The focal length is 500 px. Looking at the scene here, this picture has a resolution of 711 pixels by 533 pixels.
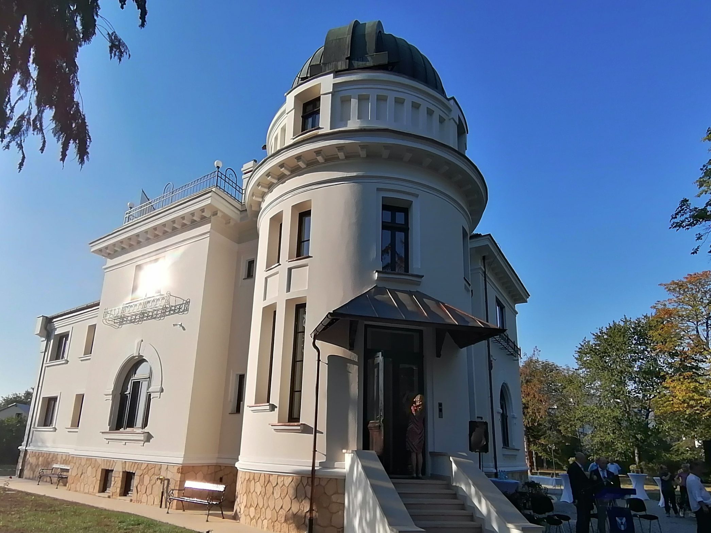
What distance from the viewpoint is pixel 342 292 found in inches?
452

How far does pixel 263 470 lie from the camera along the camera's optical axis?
11.1 m

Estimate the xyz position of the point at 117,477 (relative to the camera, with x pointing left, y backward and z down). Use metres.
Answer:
(7.69, -15.73, 6.78)

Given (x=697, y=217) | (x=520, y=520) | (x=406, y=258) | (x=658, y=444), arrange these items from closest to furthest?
(x=520, y=520), (x=406, y=258), (x=697, y=217), (x=658, y=444)

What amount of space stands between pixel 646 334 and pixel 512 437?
22795mm

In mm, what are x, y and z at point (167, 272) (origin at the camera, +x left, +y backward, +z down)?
(6661, -17355, 194)

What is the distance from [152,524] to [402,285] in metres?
7.67

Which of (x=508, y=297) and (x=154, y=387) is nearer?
(x=154, y=387)

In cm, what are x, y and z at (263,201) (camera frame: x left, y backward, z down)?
(271, -1444, -189)

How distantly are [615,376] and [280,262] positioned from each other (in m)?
32.6

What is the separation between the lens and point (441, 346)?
37.6ft

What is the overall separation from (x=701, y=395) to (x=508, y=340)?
14006 mm

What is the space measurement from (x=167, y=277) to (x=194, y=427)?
17.9ft

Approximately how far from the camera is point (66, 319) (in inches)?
887

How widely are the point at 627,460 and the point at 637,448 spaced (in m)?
1.37

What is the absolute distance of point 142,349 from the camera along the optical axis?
16807 millimetres

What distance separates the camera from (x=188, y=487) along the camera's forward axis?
42.9 feet

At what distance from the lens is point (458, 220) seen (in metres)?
13.4

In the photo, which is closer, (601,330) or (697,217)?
(697,217)

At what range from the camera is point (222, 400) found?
1569 centimetres

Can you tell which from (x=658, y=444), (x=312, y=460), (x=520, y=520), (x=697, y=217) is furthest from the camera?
(x=658, y=444)

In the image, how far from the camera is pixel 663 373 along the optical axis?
3380cm
